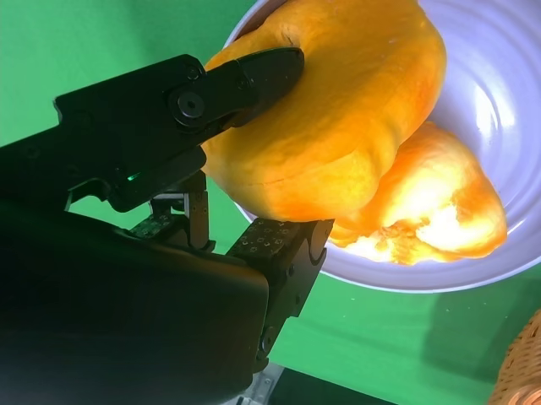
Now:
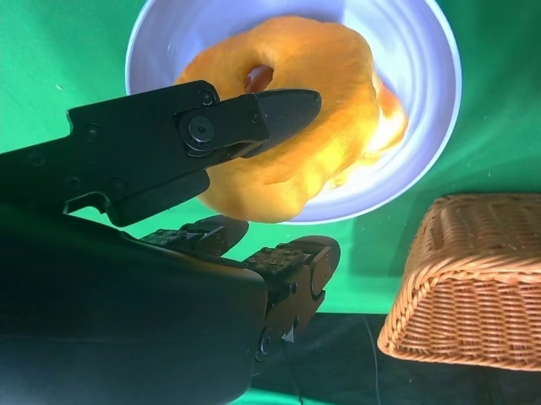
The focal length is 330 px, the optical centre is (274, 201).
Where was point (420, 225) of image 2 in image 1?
[528, 323]
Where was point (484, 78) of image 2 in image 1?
out of view
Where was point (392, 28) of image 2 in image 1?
[517, 67]
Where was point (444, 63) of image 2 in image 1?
out of view
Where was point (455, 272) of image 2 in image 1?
out of view
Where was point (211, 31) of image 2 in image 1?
hidden
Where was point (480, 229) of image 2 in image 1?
out of view
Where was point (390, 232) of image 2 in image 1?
[483, 322]
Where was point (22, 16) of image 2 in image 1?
[133, 44]
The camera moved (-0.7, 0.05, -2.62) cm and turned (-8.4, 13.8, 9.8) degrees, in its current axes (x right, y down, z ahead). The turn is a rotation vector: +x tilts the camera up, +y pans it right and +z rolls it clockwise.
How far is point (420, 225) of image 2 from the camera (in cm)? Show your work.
In image 1: (528, 323)
Lens distortion: small
Corrected for the turn = (528, 323) rotated by (8.4, -13.8, -9.8) degrees = (424, 227)
Disparity in x = 424 - 420 = 4 px, too small to triangulate
Estimated depth ≈ 29.2 cm
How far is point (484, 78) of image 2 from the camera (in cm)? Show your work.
In image 1: out of view, so can't triangulate
Estimated depth ≈ 19.0 cm
